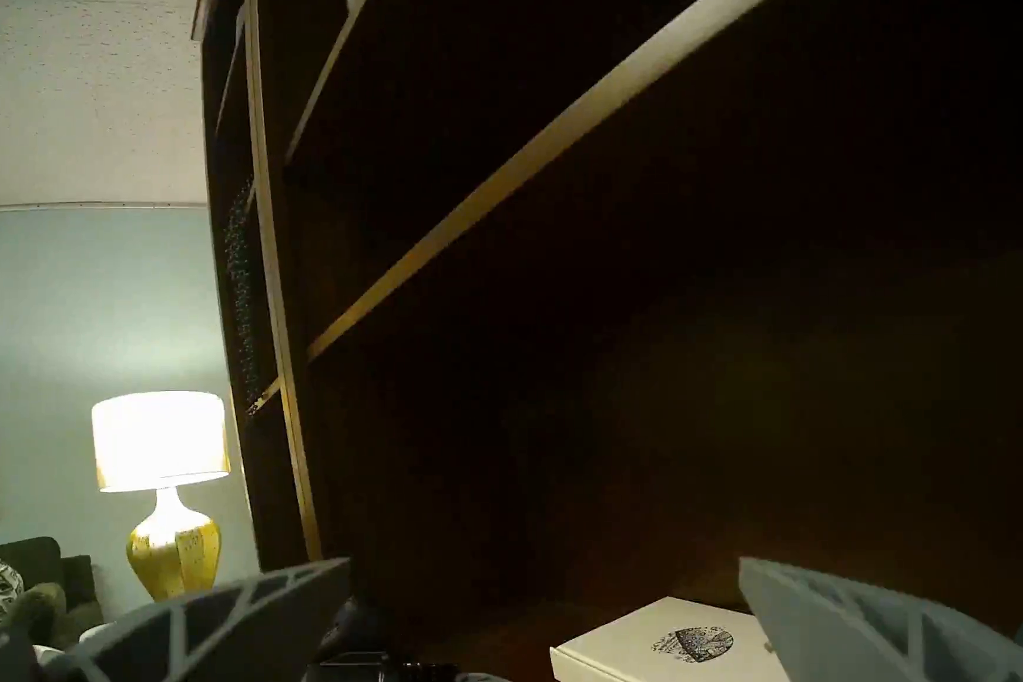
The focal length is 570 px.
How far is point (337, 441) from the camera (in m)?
0.72
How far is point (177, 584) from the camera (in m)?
1.79
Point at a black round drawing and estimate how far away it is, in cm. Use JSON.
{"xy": [703, 643], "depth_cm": 50.1}
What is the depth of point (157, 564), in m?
1.77
